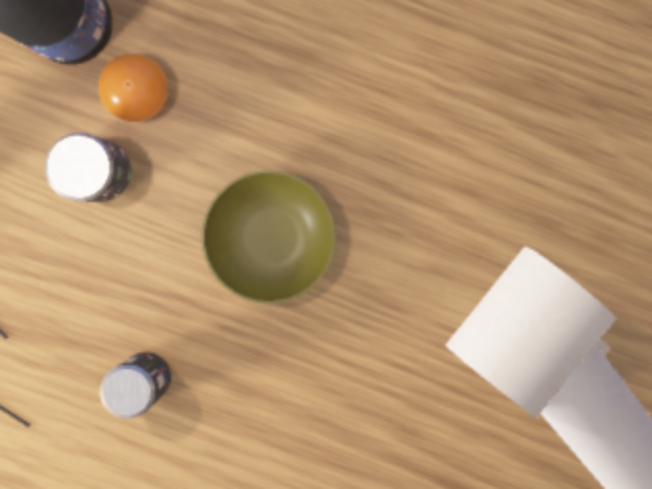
Is the spot at pixel (x=213, y=227) more in the foreground than the spot at pixel (x=628, y=407)? Answer yes or no. no
In this picture, how far from the camera is the bottle near (x=38, y=1)? Tell me briefly. Estimated at 1.21 m.
Depth to the can near (x=135, y=384), please. Tell me briefly. 1.34 m from the camera.
In this picture, how far from the camera is the spot at pixel (x=75, y=29)? Tell me briefly. I'd estimate 1.32 m.
